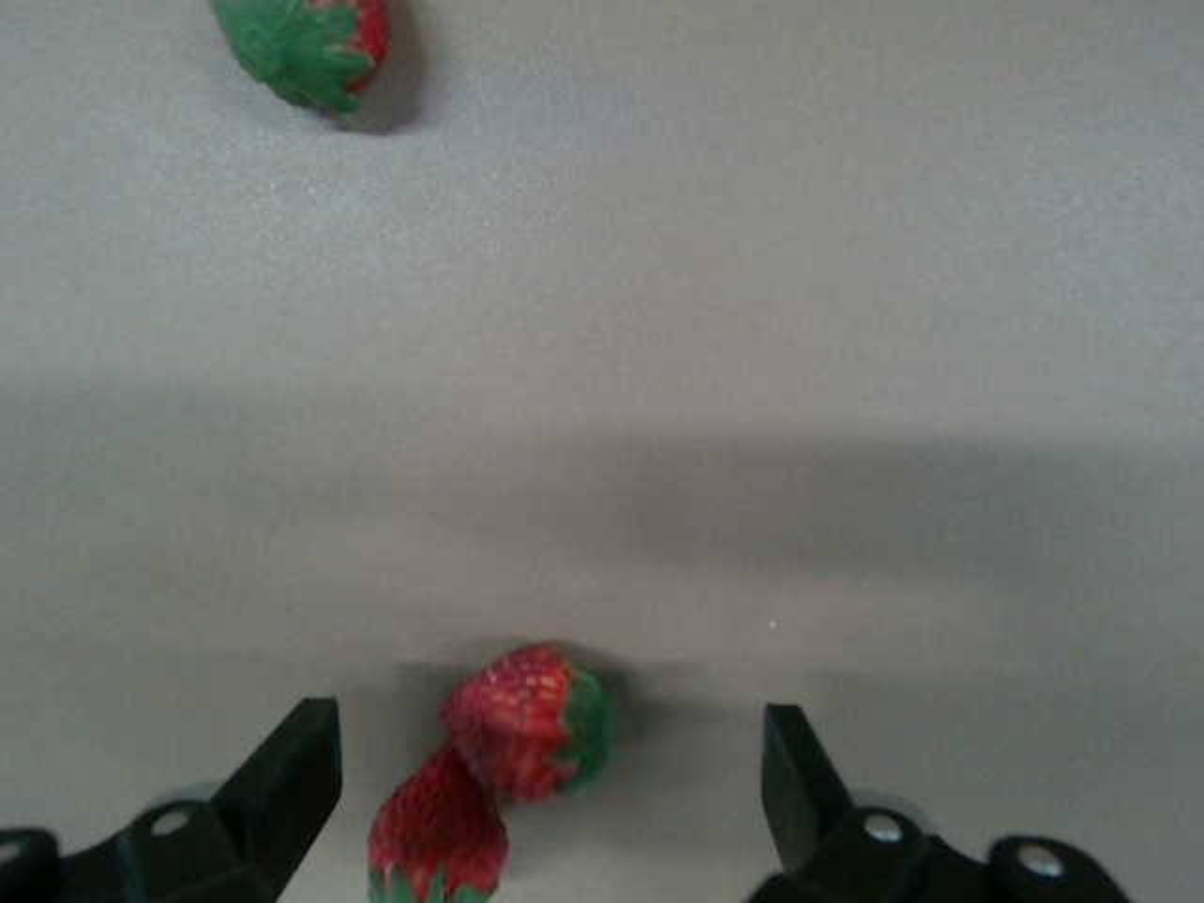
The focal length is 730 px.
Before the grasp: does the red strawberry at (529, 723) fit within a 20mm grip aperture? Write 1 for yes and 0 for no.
0
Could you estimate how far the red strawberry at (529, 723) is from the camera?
15.8cm.
